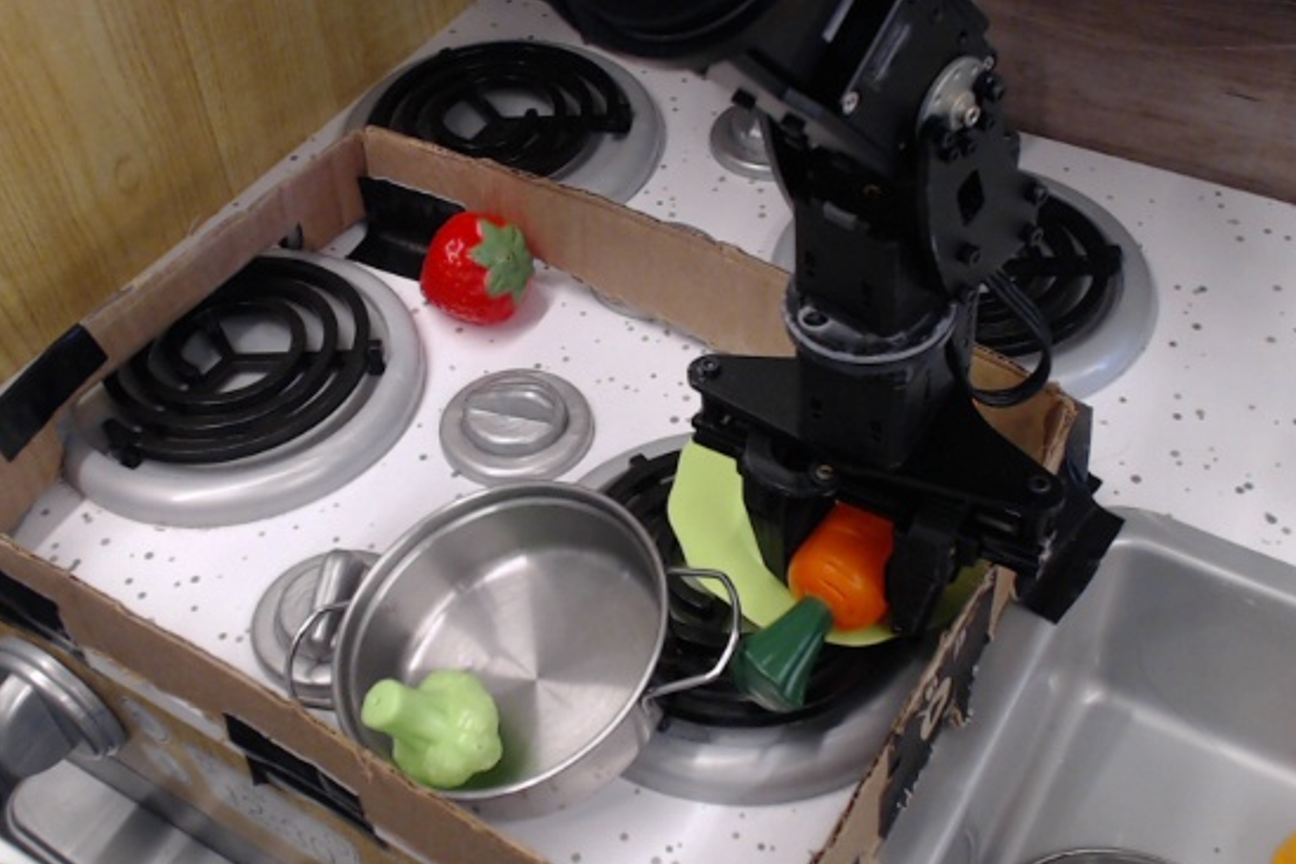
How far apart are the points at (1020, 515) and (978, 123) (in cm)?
12.2
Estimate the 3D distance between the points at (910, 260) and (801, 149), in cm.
3.5
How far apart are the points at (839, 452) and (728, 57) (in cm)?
15.0
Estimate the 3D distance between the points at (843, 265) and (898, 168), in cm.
4.0
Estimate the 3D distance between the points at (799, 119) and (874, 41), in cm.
1.9
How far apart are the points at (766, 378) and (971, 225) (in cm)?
9.4
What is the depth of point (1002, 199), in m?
0.304
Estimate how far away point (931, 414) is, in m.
0.357
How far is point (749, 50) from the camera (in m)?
0.234
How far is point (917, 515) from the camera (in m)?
0.372
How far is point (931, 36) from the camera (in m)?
0.257
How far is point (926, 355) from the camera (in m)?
0.321
